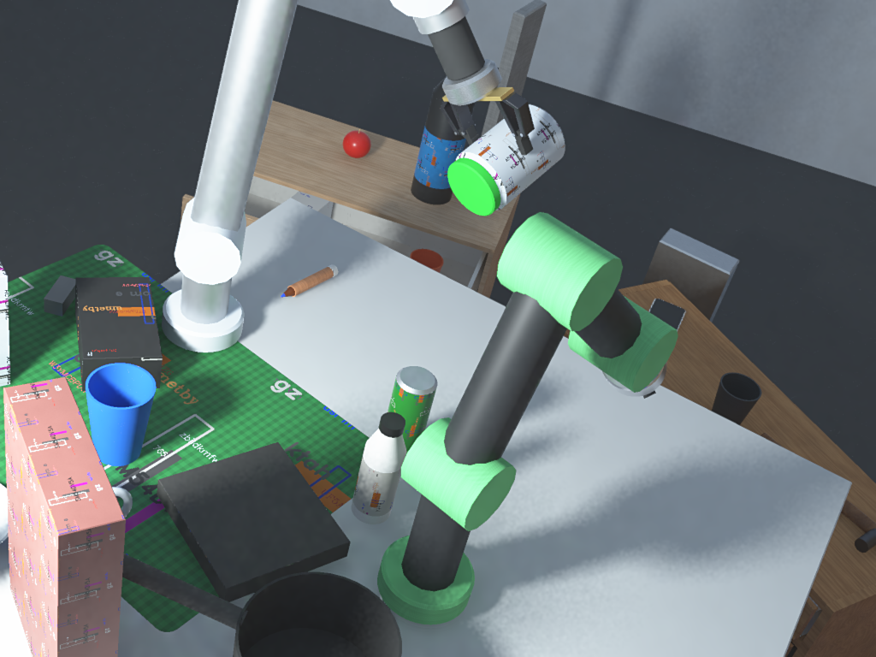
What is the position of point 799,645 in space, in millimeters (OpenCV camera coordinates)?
(626, 549, 2030)

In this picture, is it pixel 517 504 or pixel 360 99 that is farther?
pixel 360 99

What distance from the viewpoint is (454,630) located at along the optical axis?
1.347 meters

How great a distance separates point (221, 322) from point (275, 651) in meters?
0.521

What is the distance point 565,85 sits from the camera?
4.535 meters

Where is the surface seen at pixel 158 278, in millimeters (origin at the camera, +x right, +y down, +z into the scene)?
(-748, -134, 3136)

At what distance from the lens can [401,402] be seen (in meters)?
1.466

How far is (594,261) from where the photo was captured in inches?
44.21

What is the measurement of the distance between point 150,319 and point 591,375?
2.137 ft

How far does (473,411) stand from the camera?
1.208m

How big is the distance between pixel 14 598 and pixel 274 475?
1.084 feet

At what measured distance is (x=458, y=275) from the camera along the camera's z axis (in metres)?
2.548

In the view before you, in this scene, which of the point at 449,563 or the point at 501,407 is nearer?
the point at 501,407

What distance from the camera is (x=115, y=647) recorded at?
1.108 meters

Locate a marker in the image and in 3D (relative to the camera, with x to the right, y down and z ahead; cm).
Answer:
[310, 281], at (-19.2, -7.2, 177.3)

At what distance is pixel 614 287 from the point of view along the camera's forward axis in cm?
118.1

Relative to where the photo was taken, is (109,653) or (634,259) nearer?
(109,653)

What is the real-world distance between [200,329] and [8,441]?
51.3 cm
